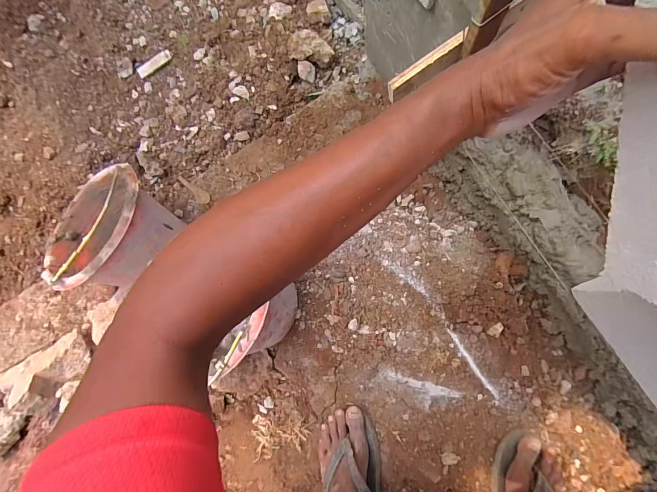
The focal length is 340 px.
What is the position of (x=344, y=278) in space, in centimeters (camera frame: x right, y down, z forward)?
(3.2, 6.7, 69.4)

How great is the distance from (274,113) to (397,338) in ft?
2.09

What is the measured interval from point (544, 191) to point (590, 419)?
1.372ft

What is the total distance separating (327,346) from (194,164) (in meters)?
0.59

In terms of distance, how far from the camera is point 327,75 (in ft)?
2.94

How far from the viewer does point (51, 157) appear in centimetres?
91.8

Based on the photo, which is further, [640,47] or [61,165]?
[61,165]

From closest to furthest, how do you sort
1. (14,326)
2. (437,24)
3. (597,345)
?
(437,24), (597,345), (14,326)

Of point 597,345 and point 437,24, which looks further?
point 597,345

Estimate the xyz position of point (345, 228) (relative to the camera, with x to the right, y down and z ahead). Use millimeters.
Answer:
(12, -12, 233)

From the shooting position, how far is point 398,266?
67.8cm

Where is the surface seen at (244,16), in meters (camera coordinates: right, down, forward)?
(-0.227, -0.622, 0.910)

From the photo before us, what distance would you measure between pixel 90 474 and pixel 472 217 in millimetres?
751

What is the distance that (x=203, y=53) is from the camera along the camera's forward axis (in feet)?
3.00

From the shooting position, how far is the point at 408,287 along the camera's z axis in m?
0.67

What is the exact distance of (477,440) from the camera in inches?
23.58

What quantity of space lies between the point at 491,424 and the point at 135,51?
123.8 cm

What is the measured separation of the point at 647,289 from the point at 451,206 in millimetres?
508

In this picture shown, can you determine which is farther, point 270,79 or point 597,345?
point 270,79

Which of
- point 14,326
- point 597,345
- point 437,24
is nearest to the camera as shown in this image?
point 437,24

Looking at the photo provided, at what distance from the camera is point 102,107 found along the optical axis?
92.6cm

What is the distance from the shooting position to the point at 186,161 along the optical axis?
2.954 feet

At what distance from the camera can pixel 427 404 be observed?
618 millimetres
